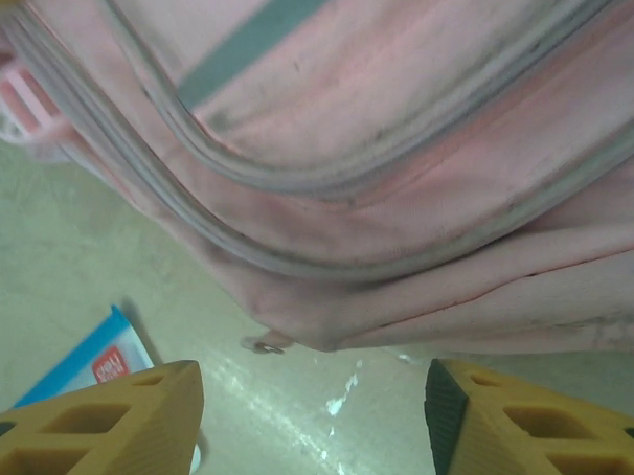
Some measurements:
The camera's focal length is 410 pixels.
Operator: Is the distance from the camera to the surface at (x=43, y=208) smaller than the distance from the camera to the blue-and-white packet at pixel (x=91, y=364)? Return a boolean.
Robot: false
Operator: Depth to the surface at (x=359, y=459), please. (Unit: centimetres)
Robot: 16.1
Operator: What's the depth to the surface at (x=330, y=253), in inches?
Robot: 4.9
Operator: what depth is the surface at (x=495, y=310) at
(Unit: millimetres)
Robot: 109
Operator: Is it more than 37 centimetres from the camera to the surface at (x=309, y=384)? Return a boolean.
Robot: false
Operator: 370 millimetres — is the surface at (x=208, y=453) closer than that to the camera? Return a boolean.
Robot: true
